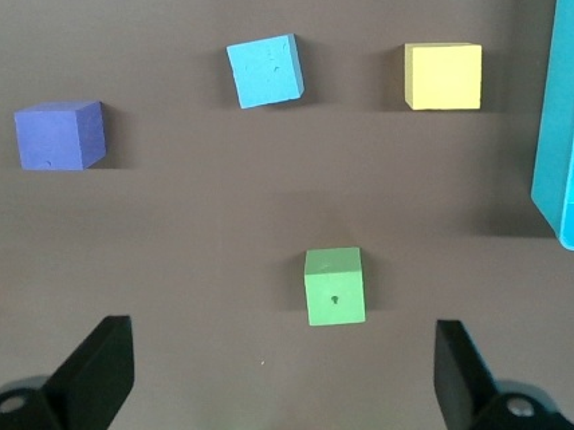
[request] Suppose a light puff of air blows the yellow cube at pixel (443, 70) slightly toward the camera's right. Do the yellow cube at pixel (443, 70) and the light-blue block at pixel (267, 67) end up further apart or closer together? Format: JSON
[reply] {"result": "further apart"}
[request] Making a two-panel strip of the light-blue block at pixel (267, 67) and the yellow cube at pixel (443, 70) arranged as they are in the photo, which panel goes on the right, the yellow cube at pixel (443, 70) or the light-blue block at pixel (267, 67)? Format: JSON
[reply] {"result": "the yellow cube"}
